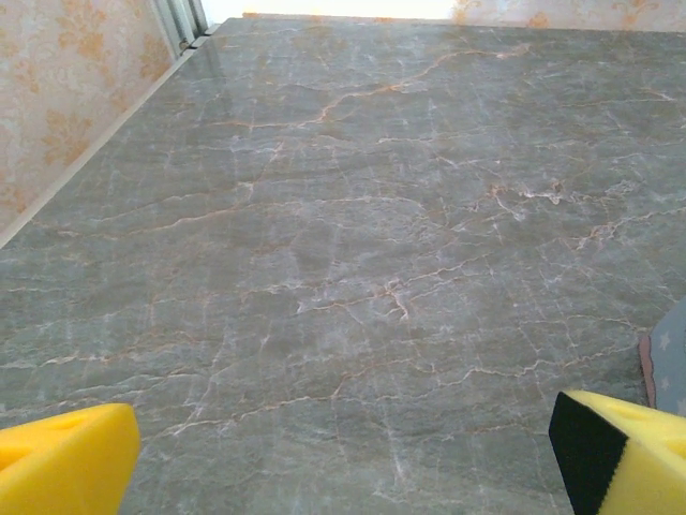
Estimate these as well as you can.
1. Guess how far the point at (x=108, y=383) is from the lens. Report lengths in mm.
180 mm.
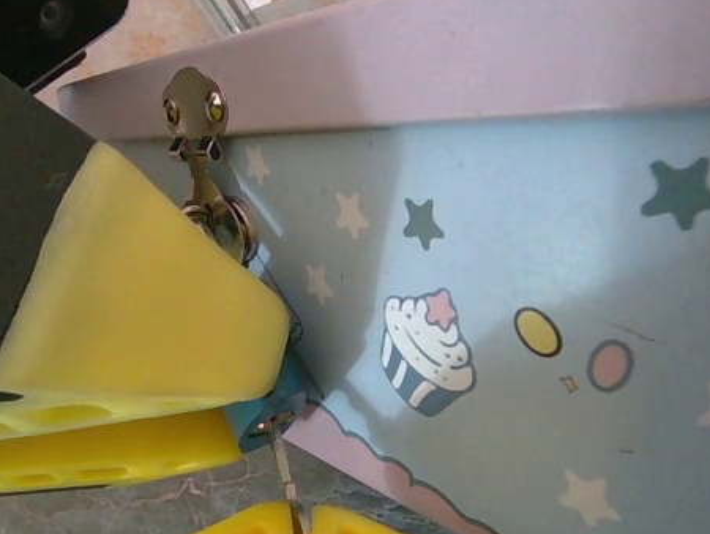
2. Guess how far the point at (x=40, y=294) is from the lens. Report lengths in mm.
71 mm.
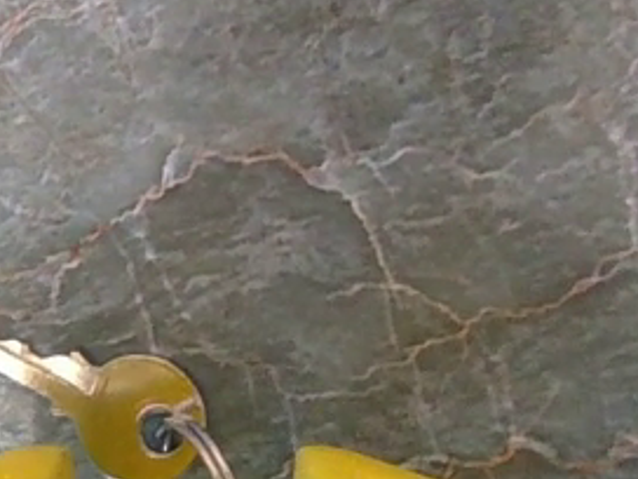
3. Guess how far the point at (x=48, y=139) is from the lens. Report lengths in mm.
92 mm.
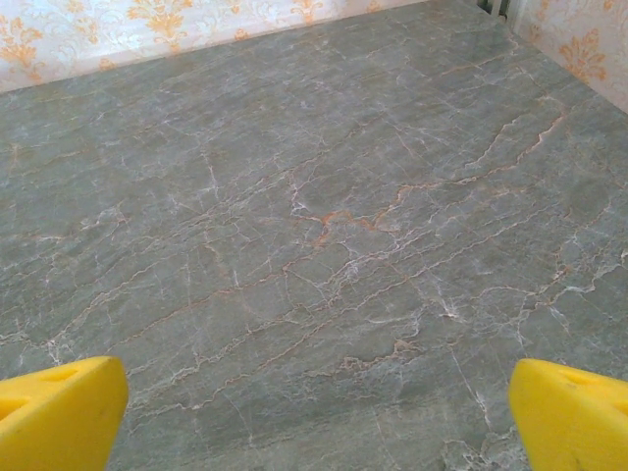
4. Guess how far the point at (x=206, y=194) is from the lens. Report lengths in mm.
242 mm.
